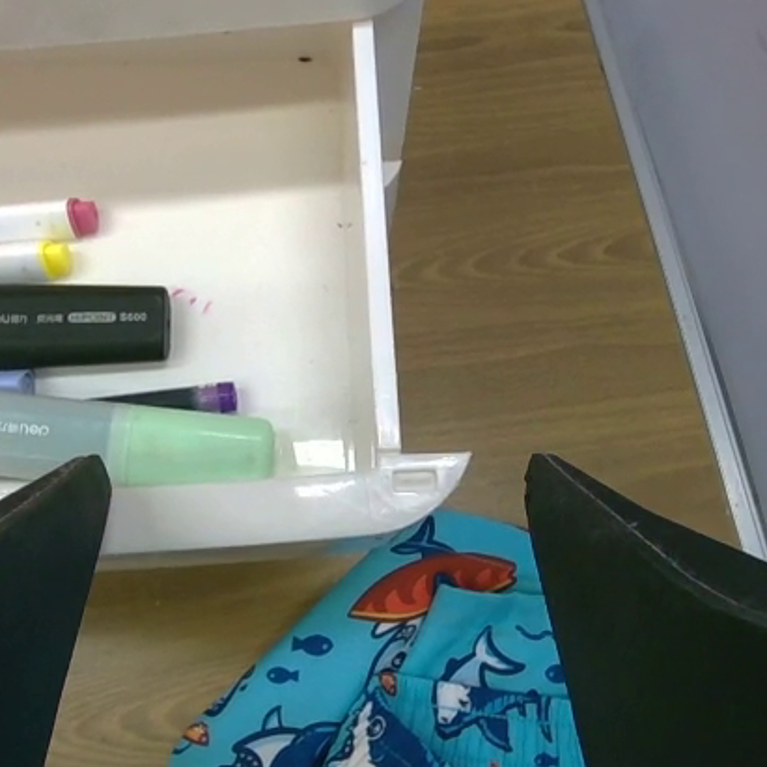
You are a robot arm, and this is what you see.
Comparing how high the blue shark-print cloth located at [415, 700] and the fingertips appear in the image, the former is lower.
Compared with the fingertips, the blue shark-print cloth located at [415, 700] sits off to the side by 3.9 cm to the right.
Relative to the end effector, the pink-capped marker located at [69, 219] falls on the left.
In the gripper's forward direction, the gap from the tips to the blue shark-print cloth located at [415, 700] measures 2.0 cm.
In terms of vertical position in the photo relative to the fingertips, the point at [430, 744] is further down.
